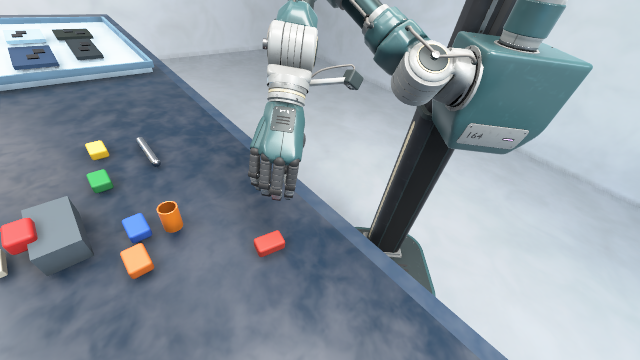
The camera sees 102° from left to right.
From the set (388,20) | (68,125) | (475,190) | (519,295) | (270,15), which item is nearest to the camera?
(388,20)

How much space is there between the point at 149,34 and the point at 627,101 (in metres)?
4.483

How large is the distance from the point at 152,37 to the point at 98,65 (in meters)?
2.620

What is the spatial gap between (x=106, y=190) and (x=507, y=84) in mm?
830

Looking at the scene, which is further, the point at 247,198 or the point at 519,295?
the point at 519,295

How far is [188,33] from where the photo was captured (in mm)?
3203

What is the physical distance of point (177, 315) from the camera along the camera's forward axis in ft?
1.273

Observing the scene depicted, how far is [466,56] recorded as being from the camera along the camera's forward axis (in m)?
0.473

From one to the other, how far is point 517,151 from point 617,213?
852 millimetres

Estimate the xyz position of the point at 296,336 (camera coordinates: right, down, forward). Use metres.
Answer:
(-0.035, 0.233, 0.388)

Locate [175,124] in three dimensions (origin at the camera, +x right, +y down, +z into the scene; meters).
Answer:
(-0.425, -0.163, 0.765)

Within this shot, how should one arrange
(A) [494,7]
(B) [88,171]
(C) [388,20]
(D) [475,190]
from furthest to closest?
(D) [475,190]
(B) [88,171]
(A) [494,7]
(C) [388,20]

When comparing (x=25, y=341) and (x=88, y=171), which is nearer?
(x=25, y=341)

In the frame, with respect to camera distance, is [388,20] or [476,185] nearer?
[388,20]

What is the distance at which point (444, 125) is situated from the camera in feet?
2.000

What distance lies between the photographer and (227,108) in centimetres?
246.2

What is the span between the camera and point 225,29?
11.381 ft

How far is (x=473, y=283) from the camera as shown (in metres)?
1.388

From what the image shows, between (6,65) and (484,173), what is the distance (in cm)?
279.0

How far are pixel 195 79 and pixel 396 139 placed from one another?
7.366ft

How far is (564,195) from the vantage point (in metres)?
2.110

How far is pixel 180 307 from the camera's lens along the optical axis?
397 mm

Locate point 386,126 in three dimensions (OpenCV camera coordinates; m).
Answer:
(0.667, -0.537, 2.608)
